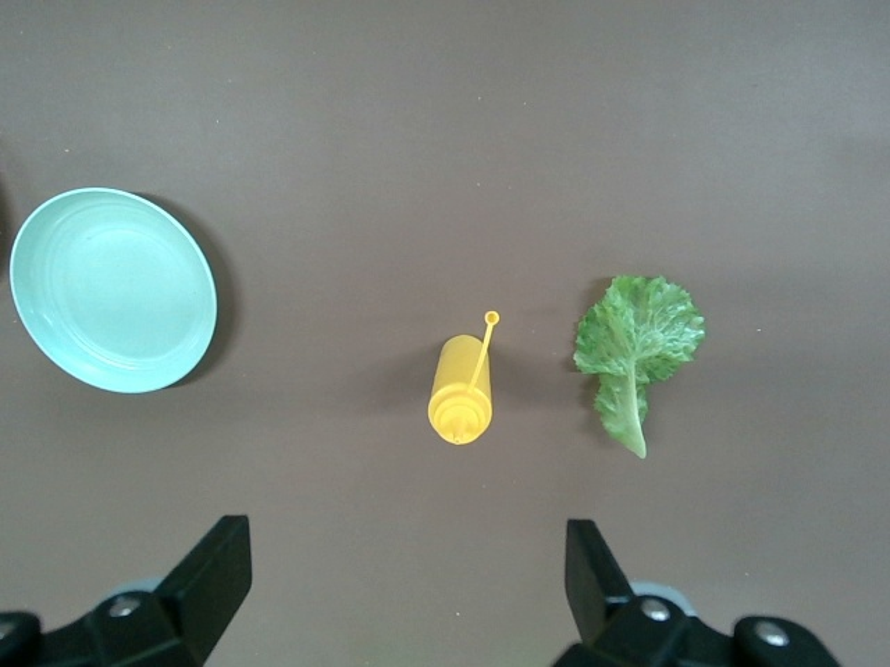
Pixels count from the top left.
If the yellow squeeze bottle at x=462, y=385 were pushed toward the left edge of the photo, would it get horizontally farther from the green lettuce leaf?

yes

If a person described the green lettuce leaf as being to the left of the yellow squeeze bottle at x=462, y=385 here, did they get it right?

no

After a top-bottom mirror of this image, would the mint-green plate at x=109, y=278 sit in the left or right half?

left

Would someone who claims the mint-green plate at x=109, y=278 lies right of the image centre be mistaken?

yes

